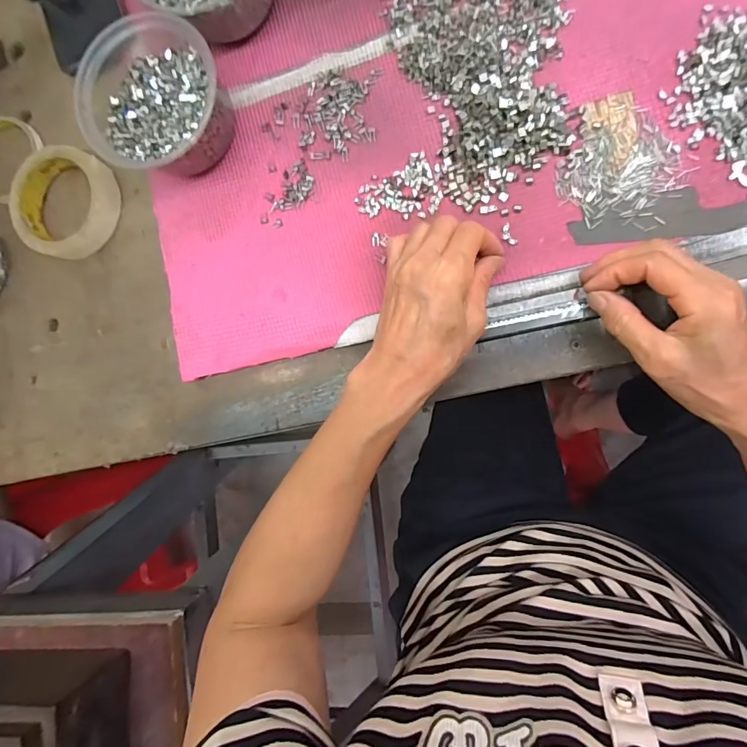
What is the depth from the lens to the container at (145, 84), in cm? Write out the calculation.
Edges: (151, 10), (150, 170)
Physical span across the line of sight ~ 13.1 cm
Span in pixels = sqrt((151 - 150)**2 + (170 - 10)**2) = 160 px
Focal length ~ 440 px
Depth = focal length * physical span / span in pixels = 440 * 13.1 / 160 = 36.0 cm
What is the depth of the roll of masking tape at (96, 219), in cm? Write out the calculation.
Edges: (64, 144), (64, 259)
Physical span across the line of sight ~ 10.7 cm
Span in pixels = 259 - 144 = 115 px
Depth = focal length * physical span / span in pixels = 440 * 10.7 / 115 = 40.9 cm
